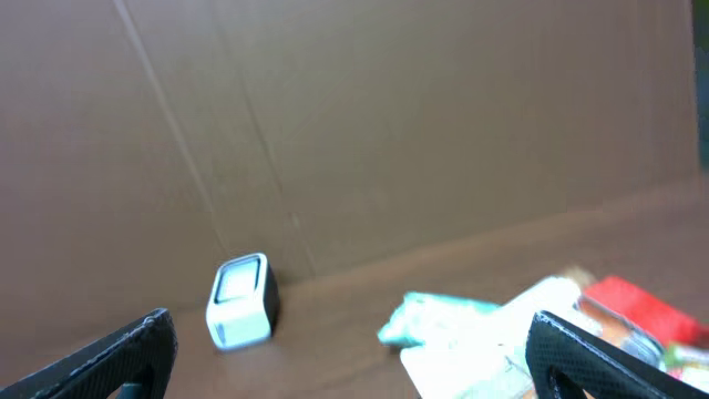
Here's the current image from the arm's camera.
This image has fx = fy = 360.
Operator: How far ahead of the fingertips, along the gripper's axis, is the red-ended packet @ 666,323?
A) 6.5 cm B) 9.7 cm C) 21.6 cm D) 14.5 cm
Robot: D) 14.5 cm
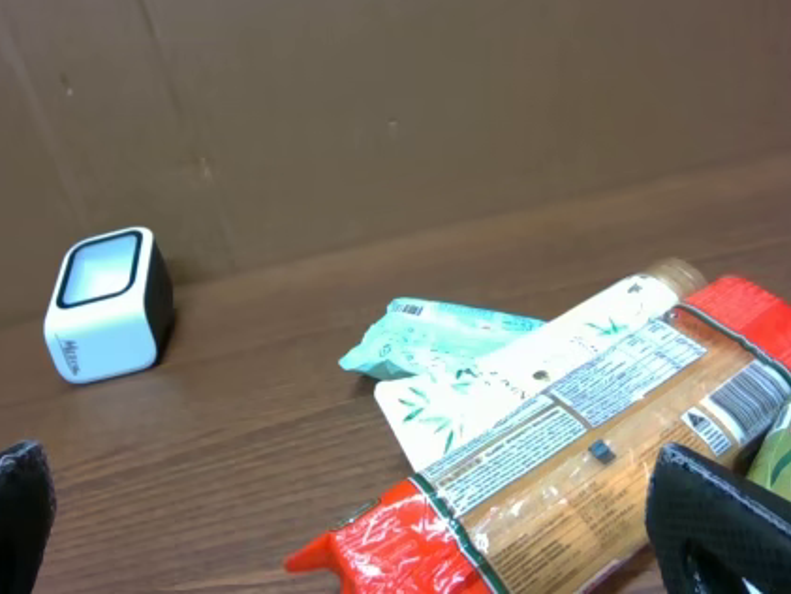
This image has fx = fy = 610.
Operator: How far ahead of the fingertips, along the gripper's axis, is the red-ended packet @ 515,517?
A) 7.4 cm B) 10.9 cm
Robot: B) 10.9 cm
